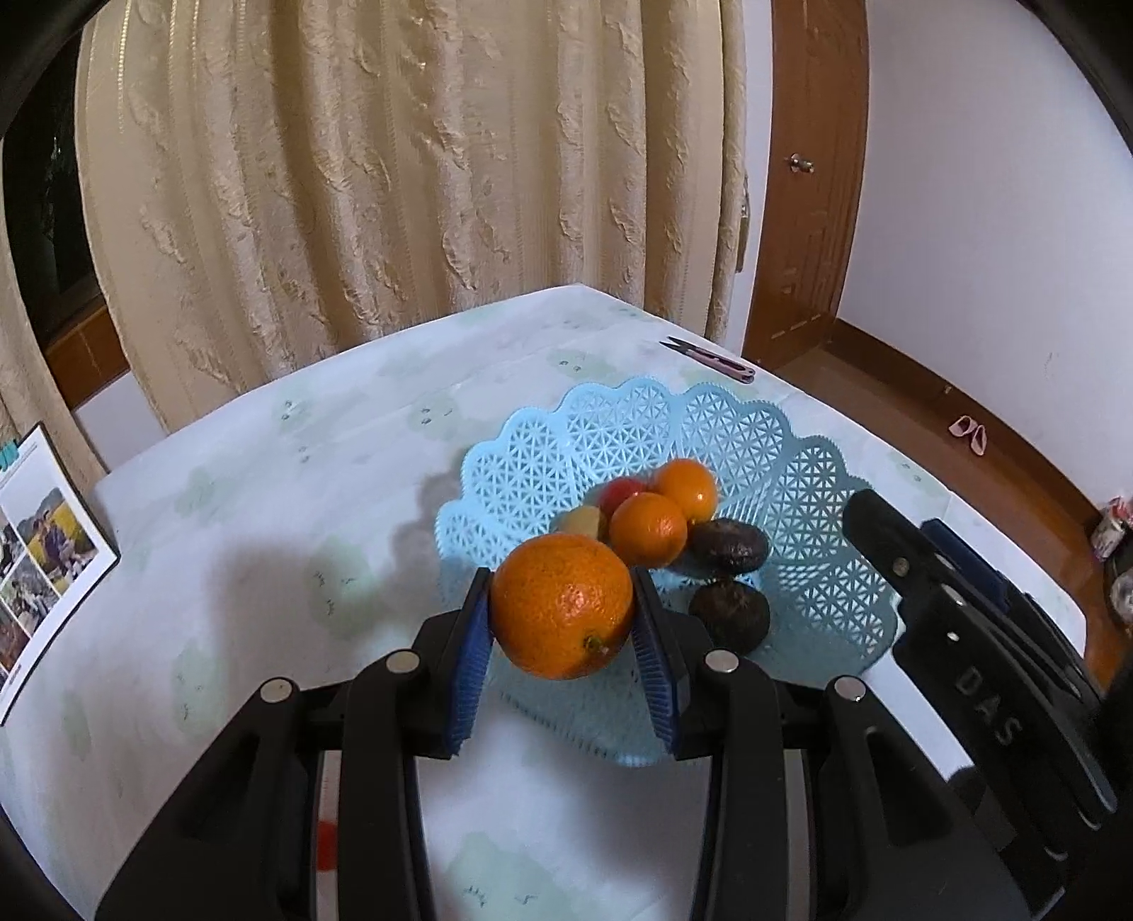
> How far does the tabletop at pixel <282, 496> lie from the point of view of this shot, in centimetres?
27.5 centimetres
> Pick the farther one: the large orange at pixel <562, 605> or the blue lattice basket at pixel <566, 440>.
the blue lattice basket
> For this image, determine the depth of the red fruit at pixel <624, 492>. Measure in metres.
0.234 metres
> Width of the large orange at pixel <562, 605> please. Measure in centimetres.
3.6 centimetres
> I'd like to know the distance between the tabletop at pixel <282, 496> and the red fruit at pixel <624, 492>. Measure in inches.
9.6 inches
